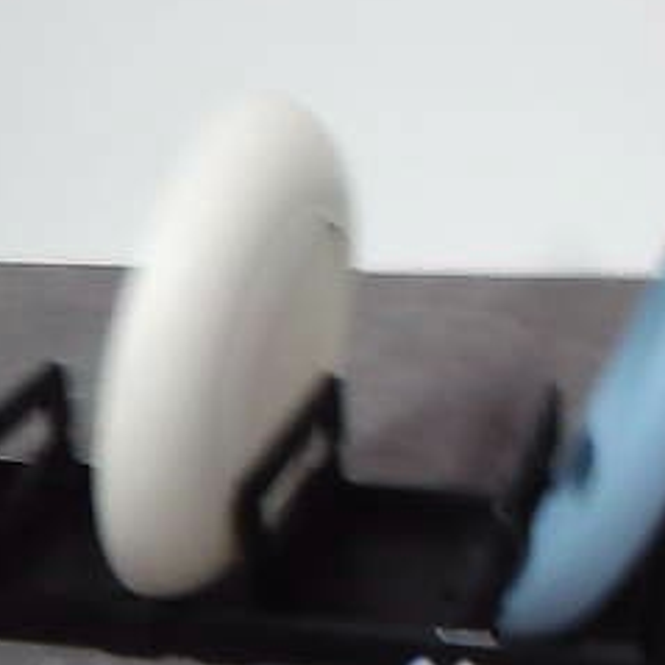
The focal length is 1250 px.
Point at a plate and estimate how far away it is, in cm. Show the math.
Location: (229, 329)
Edges: (123, 583), (317, 121)
Apparent size = √((317 − 123)² + (583 − 121)²) = 501 px
Actual size ≈ 17.6 cm
Distance = focal length × actual size ÷ apparent size = 1250 × 17.6 ÷ 501 = 43.9 cm
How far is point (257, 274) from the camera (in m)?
0.41
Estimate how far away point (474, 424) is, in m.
0.63
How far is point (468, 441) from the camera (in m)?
0.62
